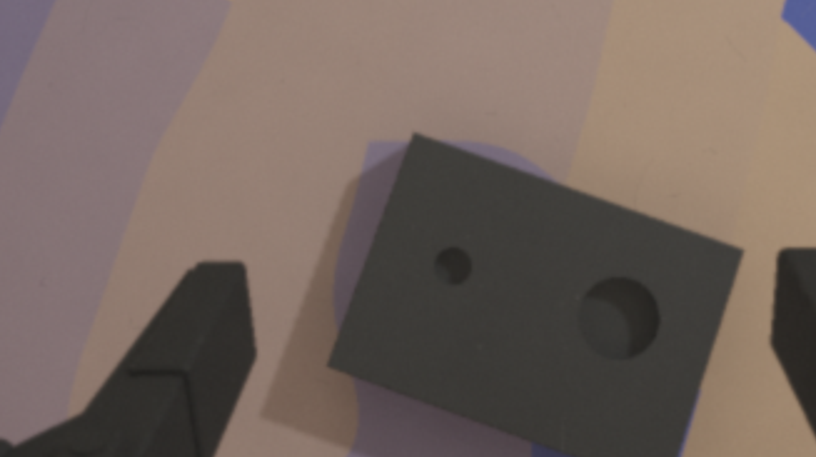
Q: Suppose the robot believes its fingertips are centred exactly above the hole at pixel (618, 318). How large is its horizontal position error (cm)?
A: 3
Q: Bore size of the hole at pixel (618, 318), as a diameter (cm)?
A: 2
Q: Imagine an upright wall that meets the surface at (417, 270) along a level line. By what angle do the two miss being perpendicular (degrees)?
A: 0
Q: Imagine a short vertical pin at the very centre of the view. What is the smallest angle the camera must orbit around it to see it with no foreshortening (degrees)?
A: 84
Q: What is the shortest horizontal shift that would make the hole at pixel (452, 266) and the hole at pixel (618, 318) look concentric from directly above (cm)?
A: 4
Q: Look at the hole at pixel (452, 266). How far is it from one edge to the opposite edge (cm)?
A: 1
